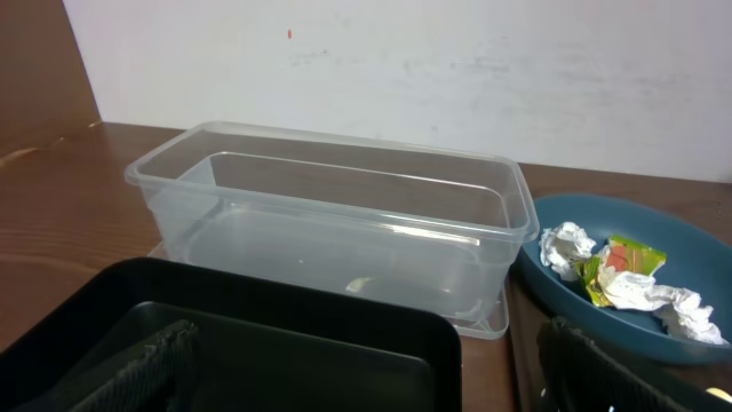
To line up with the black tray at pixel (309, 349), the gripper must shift left.
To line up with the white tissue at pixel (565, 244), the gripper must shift right.
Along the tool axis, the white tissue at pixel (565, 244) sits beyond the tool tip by 9.3in.
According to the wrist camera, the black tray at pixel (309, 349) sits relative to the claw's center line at 5.9in down.
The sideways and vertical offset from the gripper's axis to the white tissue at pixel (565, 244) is 7.6in right and 4.7in down.
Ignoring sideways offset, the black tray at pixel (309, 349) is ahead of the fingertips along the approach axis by 5.3in.
